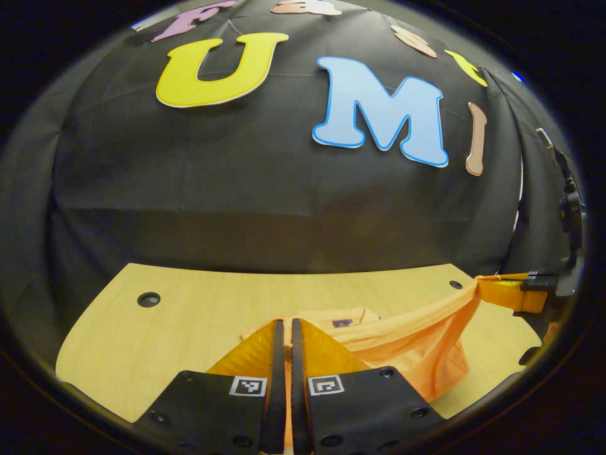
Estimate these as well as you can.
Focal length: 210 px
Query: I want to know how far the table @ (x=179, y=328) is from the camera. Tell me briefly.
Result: Roughly 28.3 cm from the viewpoint.
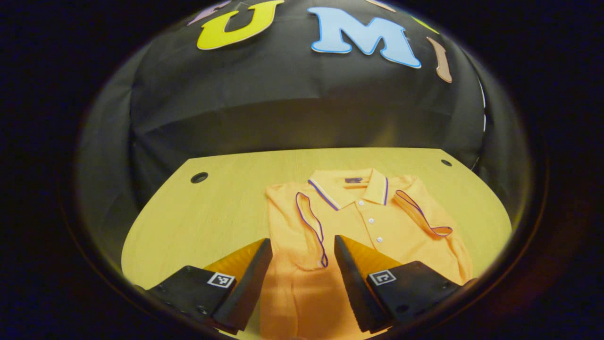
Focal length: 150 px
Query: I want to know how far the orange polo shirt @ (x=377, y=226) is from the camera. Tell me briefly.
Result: Roughly 20.6 cm from the viewpoint.
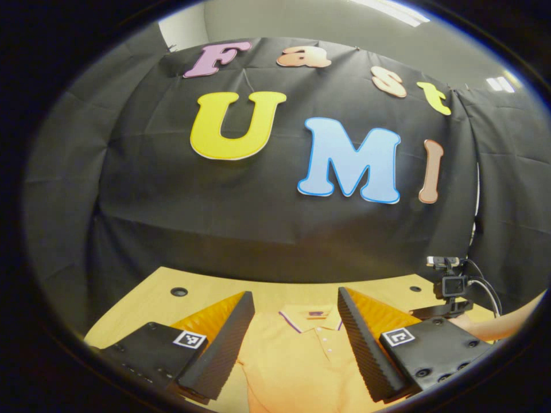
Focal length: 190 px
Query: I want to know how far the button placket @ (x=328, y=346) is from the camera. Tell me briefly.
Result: Roughly 30.8 cm from the viewpoint.
